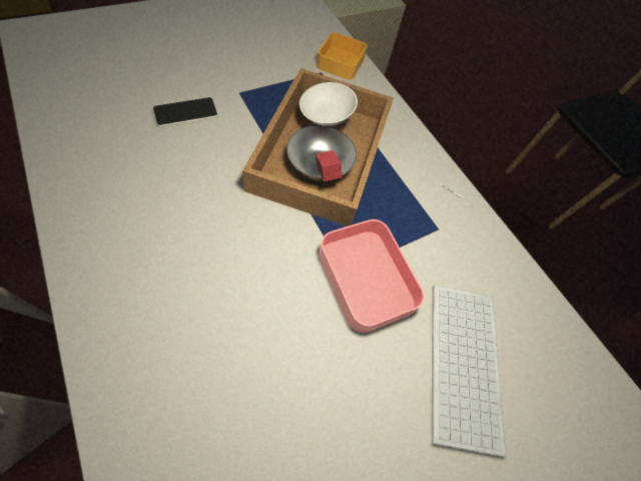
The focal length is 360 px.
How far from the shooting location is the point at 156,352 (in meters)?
0.661

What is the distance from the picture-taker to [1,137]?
1767 millimetres

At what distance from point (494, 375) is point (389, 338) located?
20.8 centimetres

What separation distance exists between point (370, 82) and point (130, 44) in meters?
0.704

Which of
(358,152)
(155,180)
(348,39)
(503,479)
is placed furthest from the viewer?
(348,39)

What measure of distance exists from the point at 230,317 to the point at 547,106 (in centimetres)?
257.7

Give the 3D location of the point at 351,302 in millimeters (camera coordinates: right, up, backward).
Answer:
(63, -126, -747)

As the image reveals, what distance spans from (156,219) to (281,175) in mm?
299

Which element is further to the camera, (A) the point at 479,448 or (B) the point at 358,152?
(B) the point at 358,152

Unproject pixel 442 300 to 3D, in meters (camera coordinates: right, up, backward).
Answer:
(0.254, -0.124, -0.760)

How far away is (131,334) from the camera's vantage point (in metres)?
0.671

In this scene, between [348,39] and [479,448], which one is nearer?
[479,448]

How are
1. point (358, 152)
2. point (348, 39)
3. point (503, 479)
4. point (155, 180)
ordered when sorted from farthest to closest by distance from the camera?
point (348, 39) → point (358, 152) → point (155, 180) → point (503, 479)

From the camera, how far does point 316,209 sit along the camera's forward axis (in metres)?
0.820

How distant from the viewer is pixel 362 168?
3.026 ft

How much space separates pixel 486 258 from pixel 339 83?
0.564 meters

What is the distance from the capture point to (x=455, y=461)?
2.078 feet

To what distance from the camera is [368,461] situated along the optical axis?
618mm

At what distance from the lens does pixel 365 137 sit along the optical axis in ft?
3.202

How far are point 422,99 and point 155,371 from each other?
217.7 cm

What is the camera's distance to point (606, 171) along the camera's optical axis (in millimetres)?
2156

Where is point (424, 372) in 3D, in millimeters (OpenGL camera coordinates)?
(199, -253, -701)

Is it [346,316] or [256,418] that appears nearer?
[256,418]
